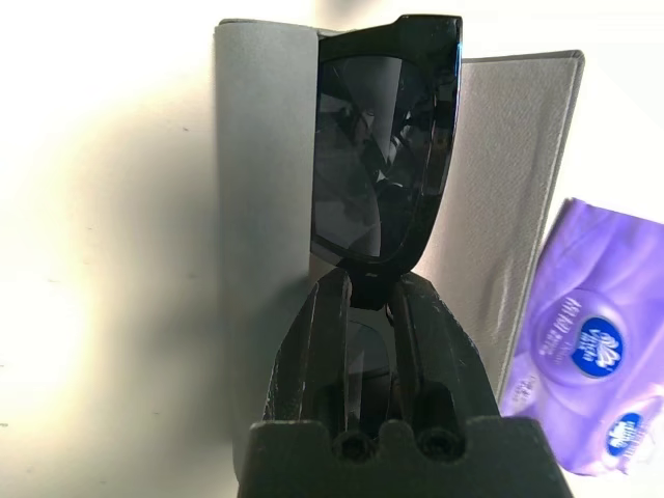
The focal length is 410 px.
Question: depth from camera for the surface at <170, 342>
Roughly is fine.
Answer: Approximately 14 cm.

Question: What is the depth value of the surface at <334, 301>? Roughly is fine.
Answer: Roughly 11 cm from the viewpoint.

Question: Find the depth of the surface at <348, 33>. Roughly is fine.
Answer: It's about 10 cm away.

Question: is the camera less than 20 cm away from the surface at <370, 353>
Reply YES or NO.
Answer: YES

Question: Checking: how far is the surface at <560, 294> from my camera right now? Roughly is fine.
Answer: About 20 cm.

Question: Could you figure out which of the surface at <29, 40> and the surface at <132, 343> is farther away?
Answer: It's the surface at <132, 343>.

